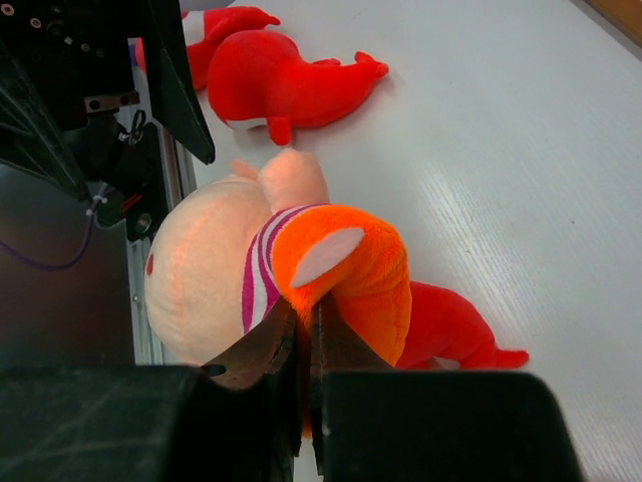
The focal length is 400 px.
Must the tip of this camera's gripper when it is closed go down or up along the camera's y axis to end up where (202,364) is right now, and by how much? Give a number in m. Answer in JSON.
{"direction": "down", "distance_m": 0.033}

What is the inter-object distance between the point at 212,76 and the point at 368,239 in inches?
16.07

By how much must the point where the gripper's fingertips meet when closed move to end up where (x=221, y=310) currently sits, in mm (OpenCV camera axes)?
(-37, 9, 15)

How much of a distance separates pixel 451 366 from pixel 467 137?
21.8 centimetres

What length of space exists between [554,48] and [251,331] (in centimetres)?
42.5

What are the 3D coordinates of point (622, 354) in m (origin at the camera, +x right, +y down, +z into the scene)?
(0.214, 0.079, 0.280)

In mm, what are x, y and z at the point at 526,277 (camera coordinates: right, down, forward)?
(167, 28, 324)

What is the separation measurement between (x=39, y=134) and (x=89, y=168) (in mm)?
339

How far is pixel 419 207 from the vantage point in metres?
0.386

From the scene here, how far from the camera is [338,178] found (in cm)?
44.0

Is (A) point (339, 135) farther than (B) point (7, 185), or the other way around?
(B) point (7, 185)

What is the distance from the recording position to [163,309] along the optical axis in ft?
0.581

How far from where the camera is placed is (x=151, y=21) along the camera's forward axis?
22.6 cm

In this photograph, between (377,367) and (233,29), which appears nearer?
(377,367)

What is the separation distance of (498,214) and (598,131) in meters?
0.108

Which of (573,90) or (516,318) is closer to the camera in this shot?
(516,318)

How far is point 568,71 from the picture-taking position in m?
0.365

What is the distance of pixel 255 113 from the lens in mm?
464

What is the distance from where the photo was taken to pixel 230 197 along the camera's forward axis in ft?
0.586

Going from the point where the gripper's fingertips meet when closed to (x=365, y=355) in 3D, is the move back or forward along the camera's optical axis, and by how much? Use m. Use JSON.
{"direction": "back", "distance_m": 0.068}

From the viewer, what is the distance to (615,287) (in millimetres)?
295

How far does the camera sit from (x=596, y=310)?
29.5 centimetres

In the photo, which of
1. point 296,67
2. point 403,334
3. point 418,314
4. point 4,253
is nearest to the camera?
point 403,334

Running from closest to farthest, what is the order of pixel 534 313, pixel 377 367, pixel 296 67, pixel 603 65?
pixel 377 367 < pixel 534 313 < pixel 603 65 < pixel 296 67

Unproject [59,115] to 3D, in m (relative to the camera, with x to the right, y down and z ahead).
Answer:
(-0.158, -0.077, 0.235)

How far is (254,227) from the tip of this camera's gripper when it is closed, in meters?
0.042

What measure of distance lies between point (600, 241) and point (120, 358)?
52.8 centimetres
